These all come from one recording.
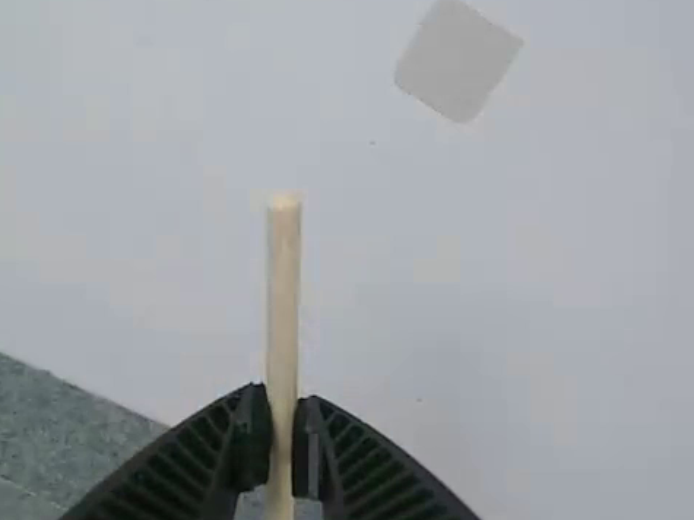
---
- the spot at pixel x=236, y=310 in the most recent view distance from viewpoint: 20.1 inches.
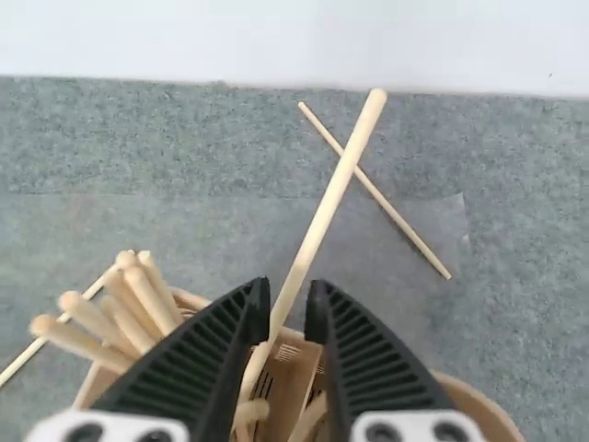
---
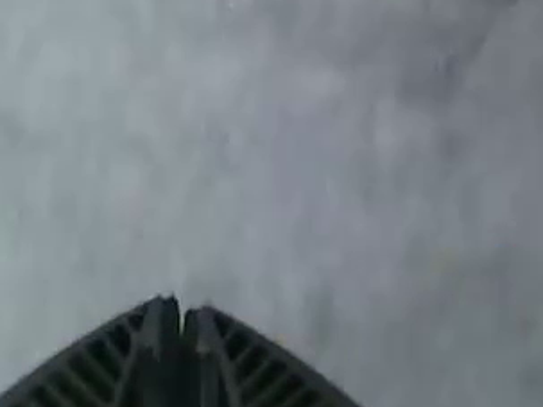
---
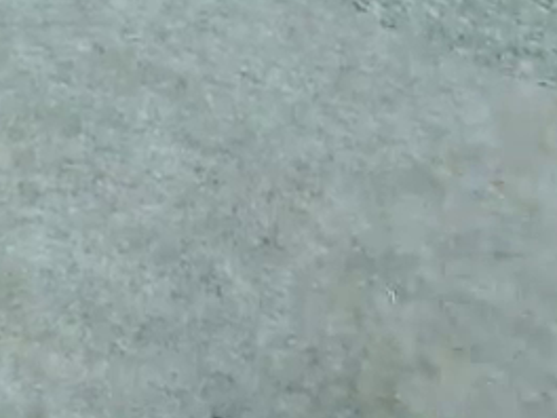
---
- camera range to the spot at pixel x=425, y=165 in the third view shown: 12.0 inches.
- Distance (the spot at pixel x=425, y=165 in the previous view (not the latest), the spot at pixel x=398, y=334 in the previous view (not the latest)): 2.5 inches.
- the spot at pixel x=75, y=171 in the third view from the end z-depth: 13.4 inches.
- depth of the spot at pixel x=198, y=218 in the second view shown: 13.0 inches.
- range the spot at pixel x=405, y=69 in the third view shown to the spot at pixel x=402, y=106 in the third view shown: 0.6 inches.
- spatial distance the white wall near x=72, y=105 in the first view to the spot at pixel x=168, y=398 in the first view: 9.9 inches.
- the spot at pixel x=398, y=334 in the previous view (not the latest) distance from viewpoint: 11.9 inches.
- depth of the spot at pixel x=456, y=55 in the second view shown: 14.2 inches.
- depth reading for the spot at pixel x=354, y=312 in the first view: 19.7 inches.
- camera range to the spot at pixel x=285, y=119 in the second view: 14.4 inches.
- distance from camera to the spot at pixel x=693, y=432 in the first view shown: 19.5 inches.
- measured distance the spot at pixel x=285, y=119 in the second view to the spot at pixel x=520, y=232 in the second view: 8.5 inches.
